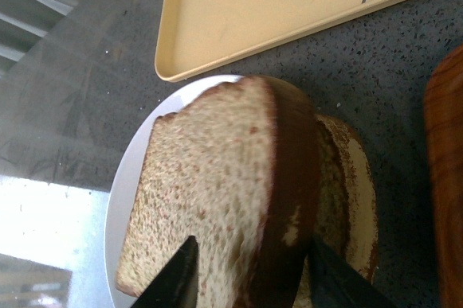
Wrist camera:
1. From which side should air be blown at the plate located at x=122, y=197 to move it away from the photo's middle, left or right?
Right.
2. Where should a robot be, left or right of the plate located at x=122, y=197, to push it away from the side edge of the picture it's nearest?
Left.
